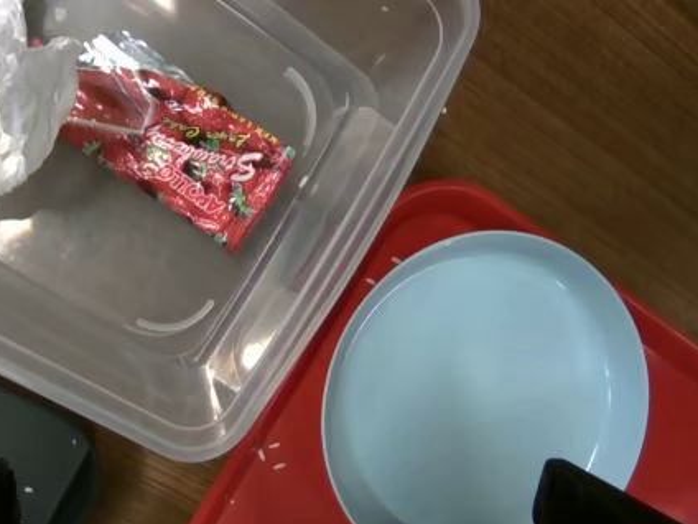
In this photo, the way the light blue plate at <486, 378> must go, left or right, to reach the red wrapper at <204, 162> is left.
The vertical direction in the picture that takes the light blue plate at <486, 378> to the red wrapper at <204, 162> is up.
